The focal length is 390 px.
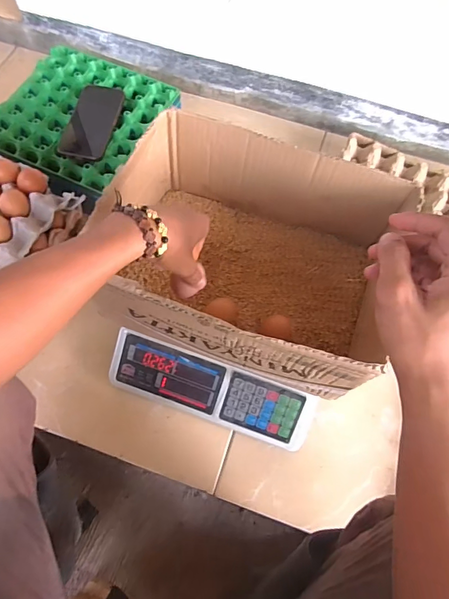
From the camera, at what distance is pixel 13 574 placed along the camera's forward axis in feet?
1.070

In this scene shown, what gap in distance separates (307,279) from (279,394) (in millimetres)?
179

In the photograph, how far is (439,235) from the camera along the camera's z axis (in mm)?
295

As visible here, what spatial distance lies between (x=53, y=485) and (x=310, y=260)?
1.489ft

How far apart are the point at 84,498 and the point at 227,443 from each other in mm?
284

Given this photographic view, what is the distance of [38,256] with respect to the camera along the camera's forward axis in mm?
301

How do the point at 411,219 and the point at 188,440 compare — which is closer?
the point at 411,219

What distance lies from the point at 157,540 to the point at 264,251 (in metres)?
0.525

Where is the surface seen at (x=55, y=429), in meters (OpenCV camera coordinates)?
(-0.273, 0.209, 0.635)

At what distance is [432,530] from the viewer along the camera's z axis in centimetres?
26.6

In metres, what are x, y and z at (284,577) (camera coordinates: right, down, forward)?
(0.071, 0.331, 0.478)

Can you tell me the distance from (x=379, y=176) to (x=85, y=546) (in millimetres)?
740

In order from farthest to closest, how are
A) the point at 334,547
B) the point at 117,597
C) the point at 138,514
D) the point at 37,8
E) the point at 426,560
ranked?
the point at 37,8, the point at 138,514, the point at 117,597, the point at 334,547, the point at 426,560

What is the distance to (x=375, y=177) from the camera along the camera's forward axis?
0.524 m

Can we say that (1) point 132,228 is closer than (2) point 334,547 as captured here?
Yes

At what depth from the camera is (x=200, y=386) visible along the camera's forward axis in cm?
61.8

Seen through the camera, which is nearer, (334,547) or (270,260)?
(334,547)

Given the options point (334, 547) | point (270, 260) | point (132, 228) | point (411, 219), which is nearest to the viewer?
point (411, 219)

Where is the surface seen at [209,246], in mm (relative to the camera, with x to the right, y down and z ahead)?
(-24, -83, 611)

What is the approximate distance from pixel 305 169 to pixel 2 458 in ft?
1.586

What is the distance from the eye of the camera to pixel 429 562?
0.866ft

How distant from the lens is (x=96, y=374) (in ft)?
2.221

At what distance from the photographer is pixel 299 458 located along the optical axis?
63.4cm
